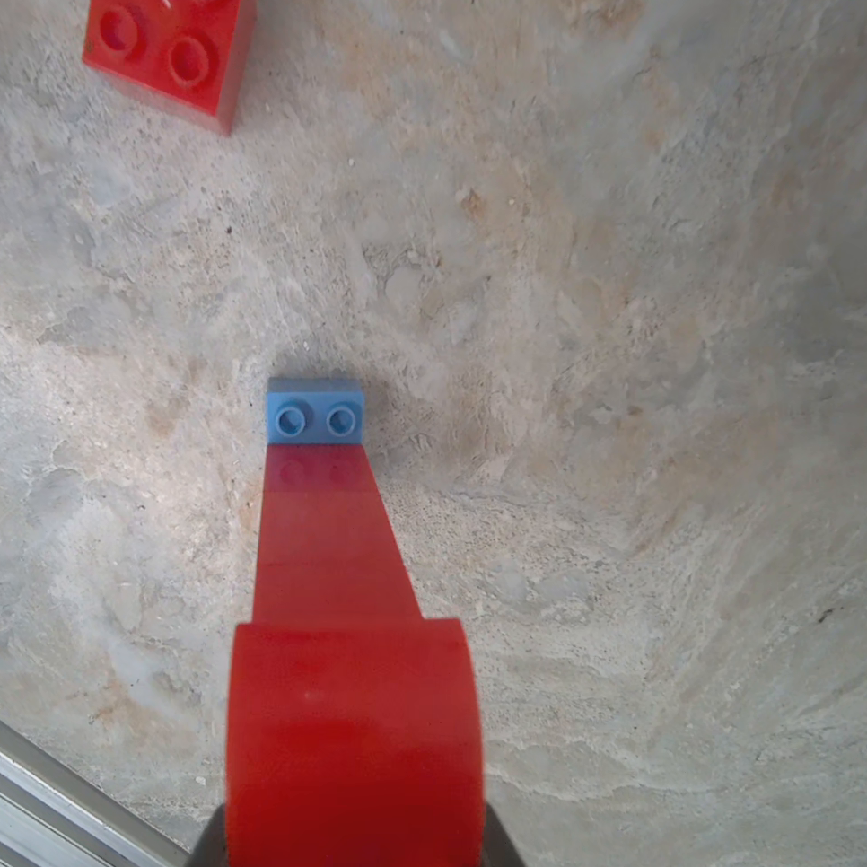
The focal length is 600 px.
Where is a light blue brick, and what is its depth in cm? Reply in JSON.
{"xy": [315, 415], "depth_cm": 19.5}
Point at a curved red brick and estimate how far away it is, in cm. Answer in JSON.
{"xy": [353, 727], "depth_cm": 7.4}
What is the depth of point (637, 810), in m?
0.302
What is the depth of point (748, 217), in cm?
20.5
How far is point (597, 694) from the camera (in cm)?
27.3
